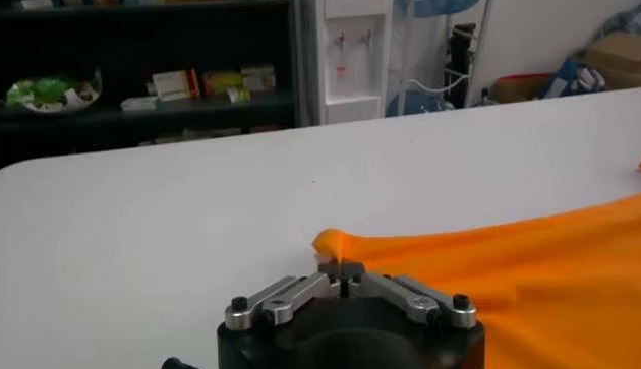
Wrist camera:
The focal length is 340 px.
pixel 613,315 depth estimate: 23.4 cm.
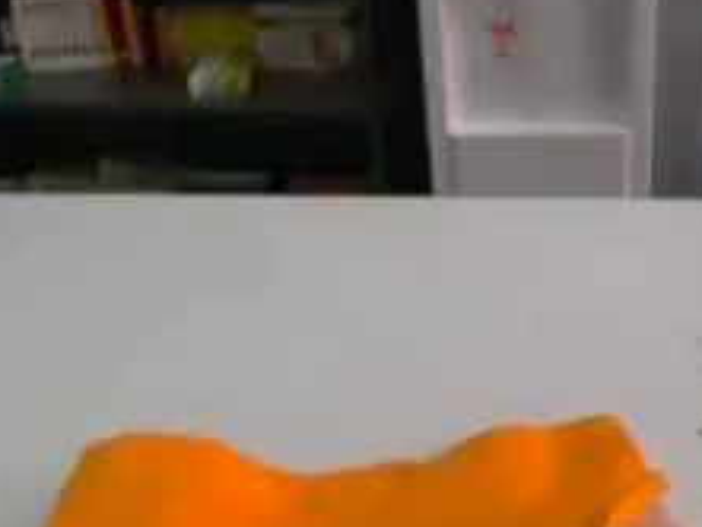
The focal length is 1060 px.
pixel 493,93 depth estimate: 136.4 cm.
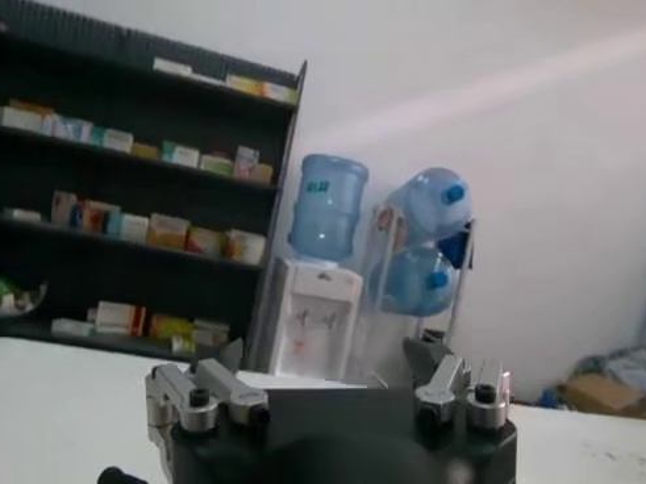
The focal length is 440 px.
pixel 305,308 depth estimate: 157.2 cm.
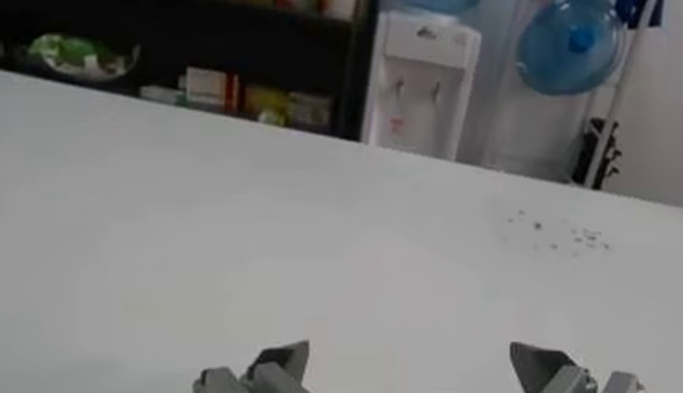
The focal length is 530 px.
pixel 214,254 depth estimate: 40.9 cm.
